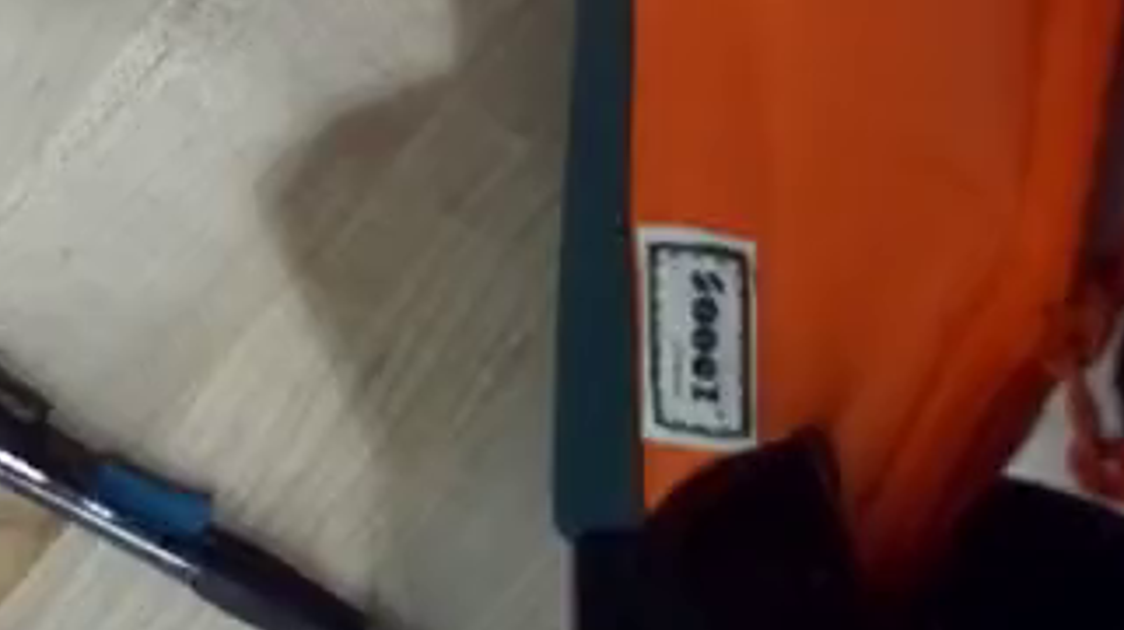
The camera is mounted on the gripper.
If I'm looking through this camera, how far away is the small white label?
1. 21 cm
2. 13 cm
1.
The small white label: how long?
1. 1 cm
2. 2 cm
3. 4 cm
3.
